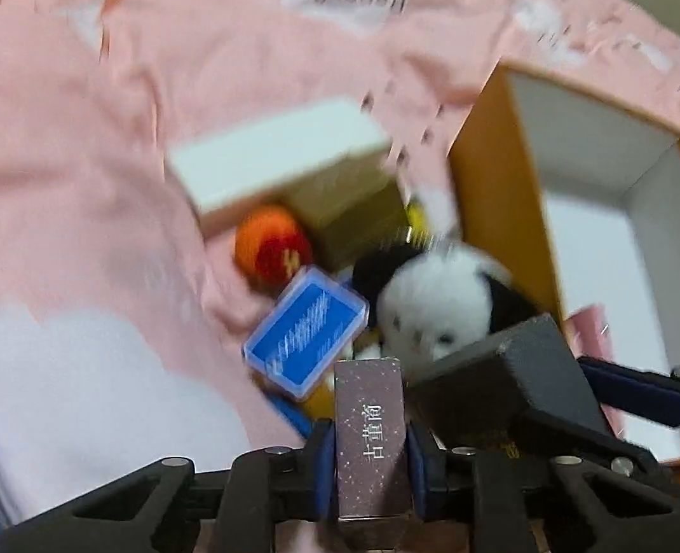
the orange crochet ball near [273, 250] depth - 10.5 in
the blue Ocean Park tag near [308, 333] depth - 9.3 in
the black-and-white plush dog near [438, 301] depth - 9.2 in
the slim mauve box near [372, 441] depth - 5.1 in
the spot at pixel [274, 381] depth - 8.7 in
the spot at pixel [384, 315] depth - 10.0 in
